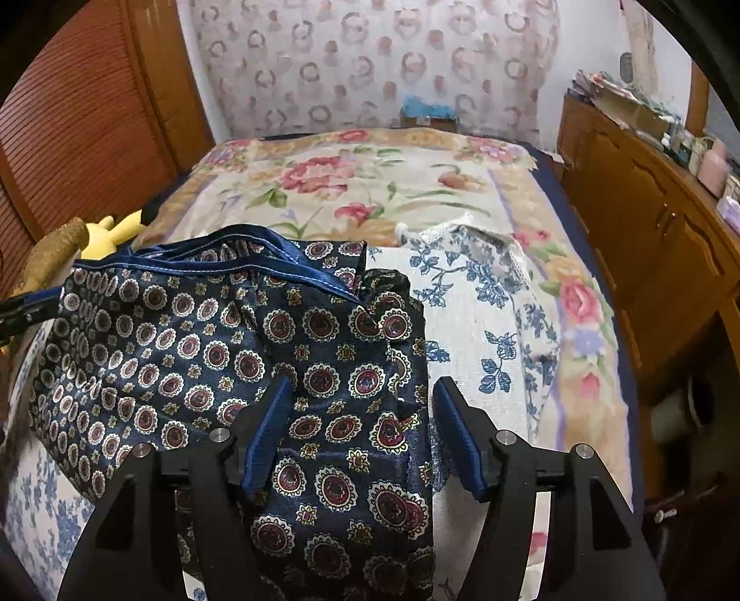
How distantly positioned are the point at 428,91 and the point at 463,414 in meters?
1.850

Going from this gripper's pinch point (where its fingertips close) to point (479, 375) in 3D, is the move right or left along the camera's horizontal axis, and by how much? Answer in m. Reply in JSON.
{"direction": "right", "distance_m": 0.056}

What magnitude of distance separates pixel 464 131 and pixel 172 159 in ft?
5.348

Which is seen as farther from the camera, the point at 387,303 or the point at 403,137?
the point at 403,137

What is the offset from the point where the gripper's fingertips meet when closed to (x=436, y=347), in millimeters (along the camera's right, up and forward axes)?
(36, 16, 11)

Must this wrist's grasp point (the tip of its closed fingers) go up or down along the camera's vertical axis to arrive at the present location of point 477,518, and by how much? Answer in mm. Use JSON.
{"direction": "down", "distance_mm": 52}

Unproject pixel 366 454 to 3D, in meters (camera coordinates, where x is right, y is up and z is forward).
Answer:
(0.001, -0.052, 0.090)

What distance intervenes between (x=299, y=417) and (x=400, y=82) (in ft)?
6.108

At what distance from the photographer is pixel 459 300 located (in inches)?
6.13

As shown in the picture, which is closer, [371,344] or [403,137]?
[371,344]

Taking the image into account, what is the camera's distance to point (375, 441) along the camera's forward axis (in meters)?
0.094

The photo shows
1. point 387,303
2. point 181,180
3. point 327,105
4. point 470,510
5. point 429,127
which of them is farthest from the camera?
point 327,105

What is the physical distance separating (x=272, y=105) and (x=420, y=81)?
3.267ft

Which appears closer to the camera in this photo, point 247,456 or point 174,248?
point 247,456

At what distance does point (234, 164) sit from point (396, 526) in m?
1.268

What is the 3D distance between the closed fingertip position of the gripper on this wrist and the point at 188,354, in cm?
9.6

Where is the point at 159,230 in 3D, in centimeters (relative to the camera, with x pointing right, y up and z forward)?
(-65.2, 24.4, 72.1)

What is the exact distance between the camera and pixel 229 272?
14.2cm

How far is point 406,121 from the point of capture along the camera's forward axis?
4.454ft

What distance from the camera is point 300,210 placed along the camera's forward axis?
0.719m

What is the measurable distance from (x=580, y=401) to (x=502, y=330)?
364 millimetres

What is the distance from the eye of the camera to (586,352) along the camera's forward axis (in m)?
0.389

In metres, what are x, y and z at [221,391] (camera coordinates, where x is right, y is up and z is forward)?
(-0.068, -0.041, 0.122)

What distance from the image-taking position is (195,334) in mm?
137

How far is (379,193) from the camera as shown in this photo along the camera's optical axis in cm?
73.3

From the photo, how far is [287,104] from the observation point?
1518 mm

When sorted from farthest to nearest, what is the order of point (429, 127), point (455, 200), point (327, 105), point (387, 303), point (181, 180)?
point (327, 105), point (429, 127), point (181, 180), point (455, 200), point (387, 303)
